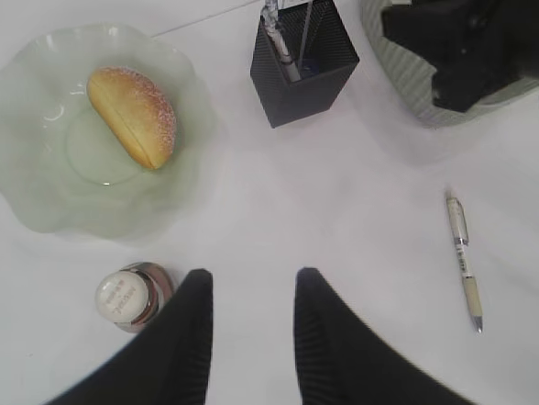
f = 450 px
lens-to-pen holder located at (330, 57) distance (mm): 458
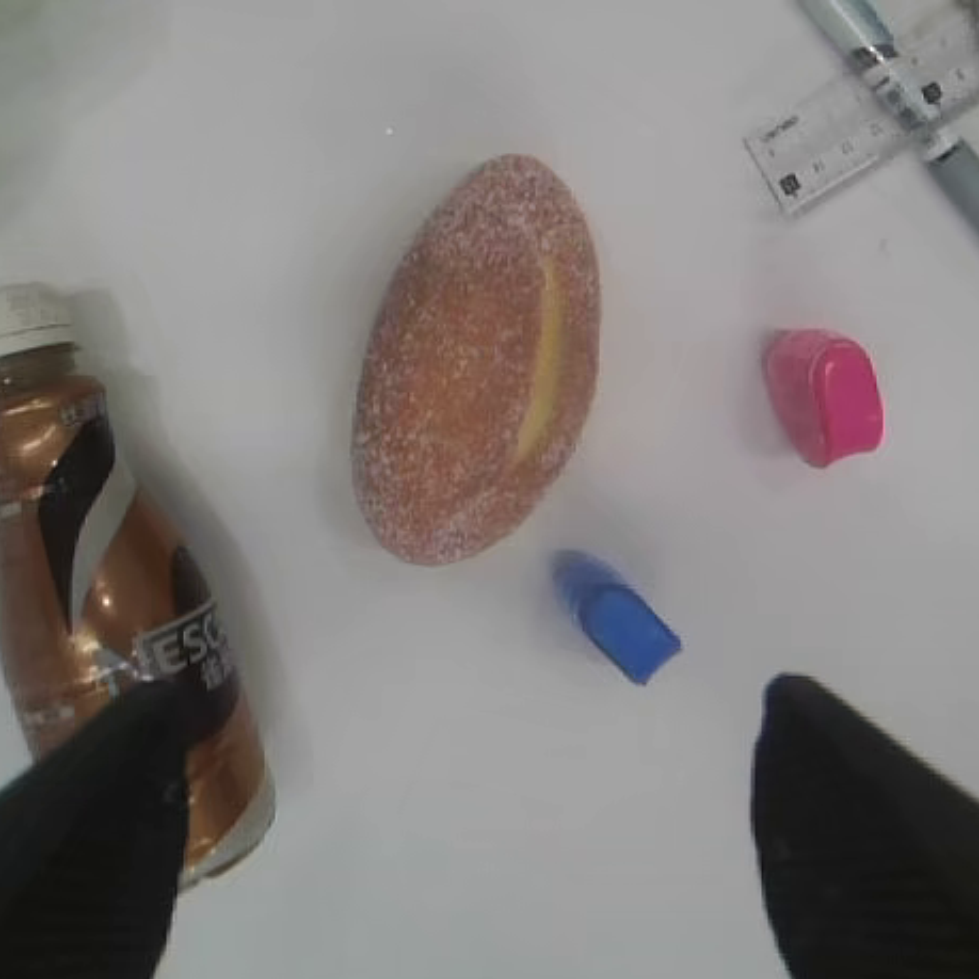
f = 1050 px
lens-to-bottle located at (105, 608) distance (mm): 271
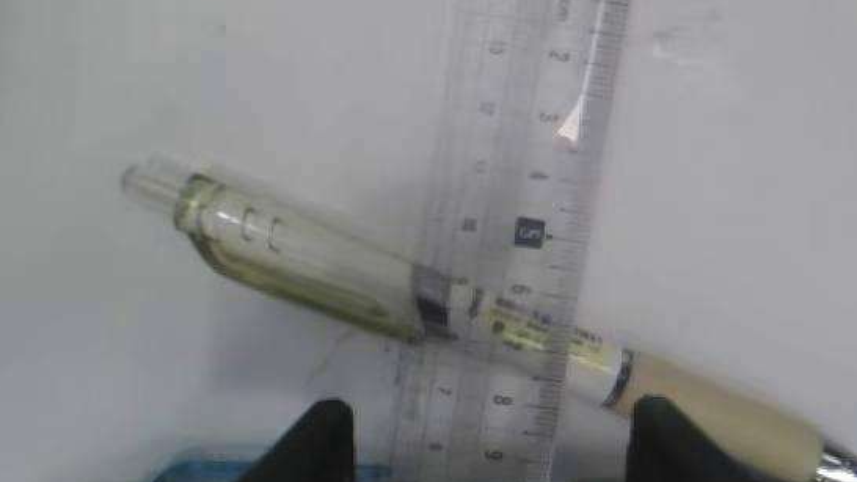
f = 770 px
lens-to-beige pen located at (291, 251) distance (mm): 143
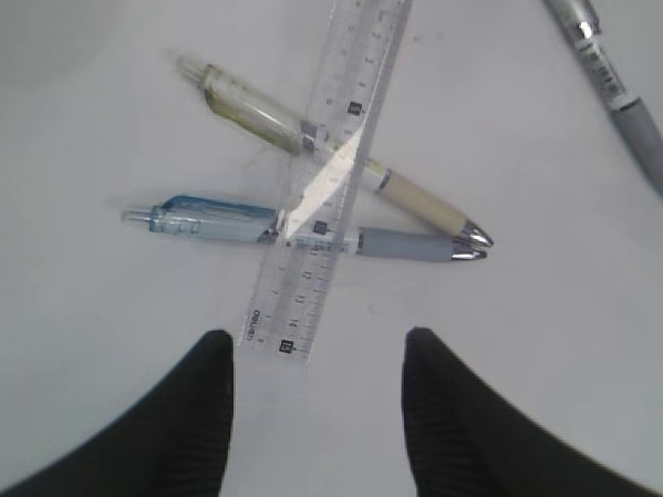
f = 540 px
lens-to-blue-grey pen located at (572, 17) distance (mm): 229
